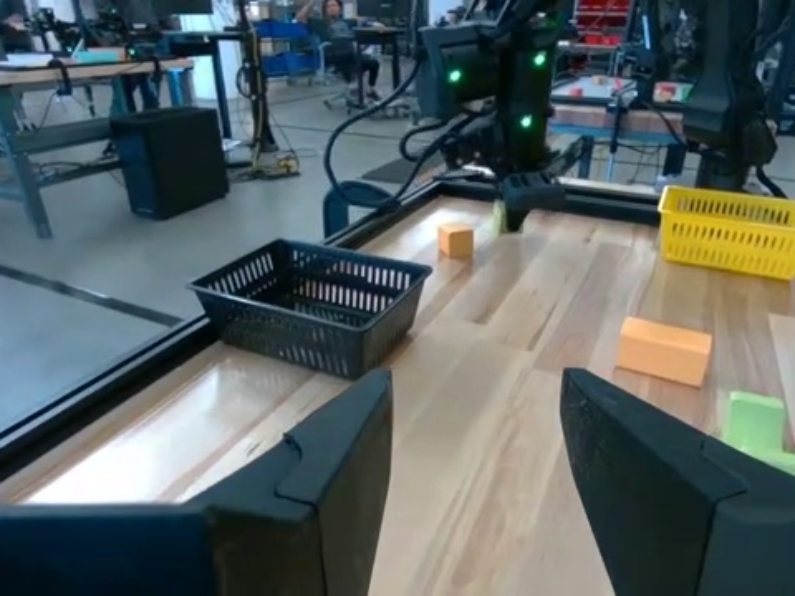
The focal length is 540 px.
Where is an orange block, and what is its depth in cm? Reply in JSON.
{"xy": [666, 350], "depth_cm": 37.9}
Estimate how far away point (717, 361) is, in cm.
41.1
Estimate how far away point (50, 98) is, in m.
3.50
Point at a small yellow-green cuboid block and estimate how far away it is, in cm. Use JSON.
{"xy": [754, 429], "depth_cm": 31.3}
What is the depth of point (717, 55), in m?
0.57
